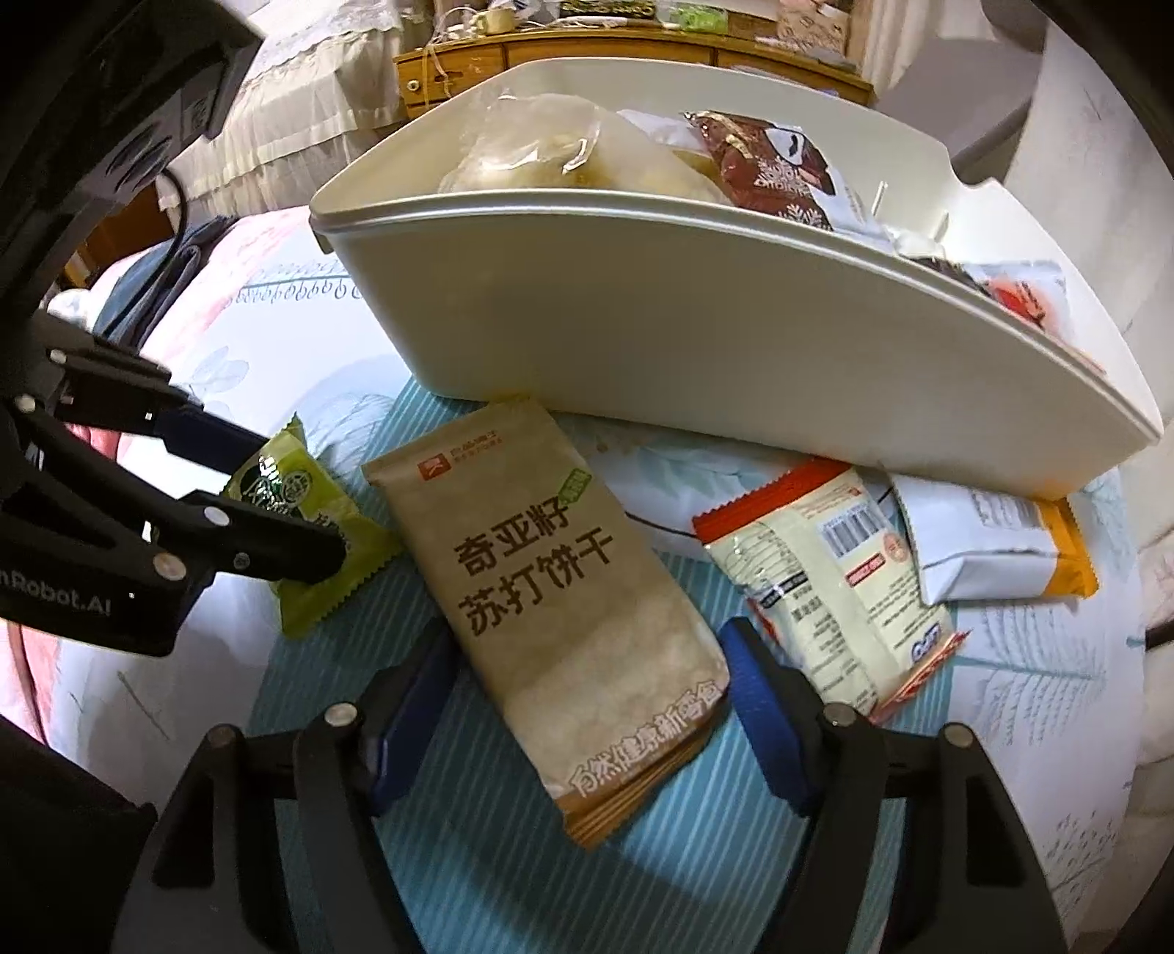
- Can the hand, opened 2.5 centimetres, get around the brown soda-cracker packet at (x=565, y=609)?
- No
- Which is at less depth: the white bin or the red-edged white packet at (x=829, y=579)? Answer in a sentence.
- Of the white bin and the red-edged white packet at (x=829, y=579), nearest the camera position is the white bin.
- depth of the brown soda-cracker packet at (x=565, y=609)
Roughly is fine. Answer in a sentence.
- Seen from the camera, the brown soda-cracker packet at (x=565, y=609) lies at a depth of 12 centimetres.
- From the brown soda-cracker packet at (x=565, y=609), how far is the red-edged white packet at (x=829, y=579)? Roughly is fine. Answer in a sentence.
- The straight-line distance between the brown soda-cracker packet at (x=565, y=609) and the red-edged white packet at (x=829, y=579) is 8 centimetres.
